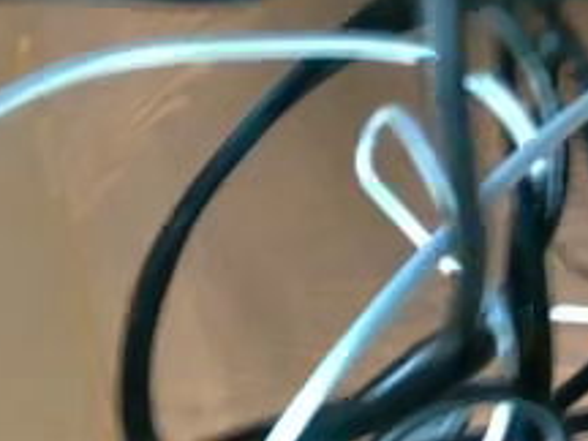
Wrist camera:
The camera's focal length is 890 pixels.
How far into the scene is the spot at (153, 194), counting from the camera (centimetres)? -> 63.6
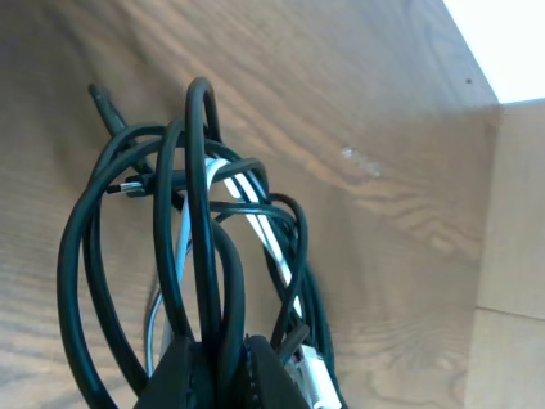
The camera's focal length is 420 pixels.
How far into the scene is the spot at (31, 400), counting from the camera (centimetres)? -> 20.8
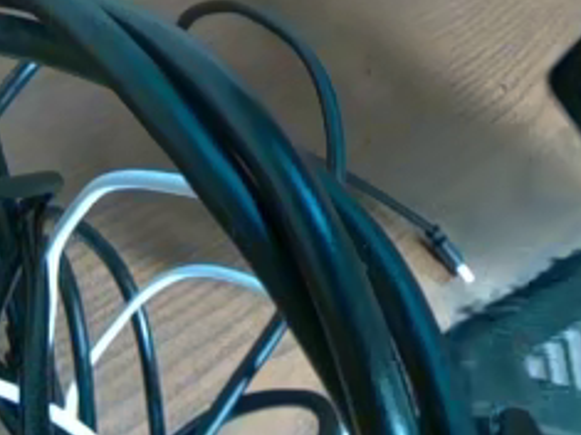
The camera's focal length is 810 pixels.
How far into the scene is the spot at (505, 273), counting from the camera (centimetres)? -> 43.2
